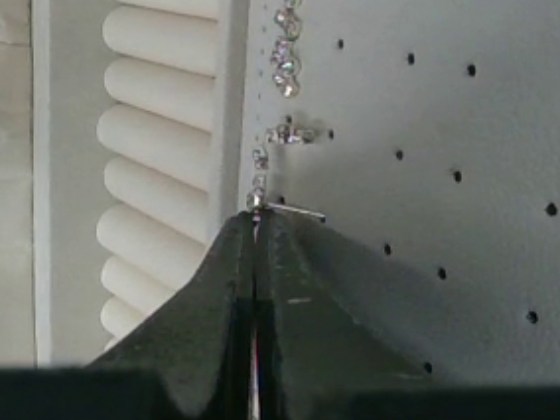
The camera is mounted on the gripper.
**Question:** How far is point x=495, y=271 from where the picture was taken?
A: 12 cm B: 22 cm
**Answer:** A: 12 cm

**Question:** What is the distance between the camera and point x=174, y=286?
A: 14 cm B: 20 cm C: 10 cm
**Answer:** B: 20 cm

**Question:** Need depth of point x=448, y=62 from the camera.
A: 8 cm B: 12 cm
**Answer:** B: 12 cm

**Question:** camera to point x=521, y=66 distance pls
A: 22 cm B: 5 cm C: 11 cm D: 2 cm
**Answer:** C: 11 cm

**Question:** What is the depth separation between point x=219, y=245 and point x=38, y=357, the farther of the two?
A: 11 cm B: 23 cm
**Answer:** A: 11 cm

**Question:** Is the separation between point x=263, y=184 and the camera under 9.8 cm?
A: Yes B: No
**Answer:** B: No

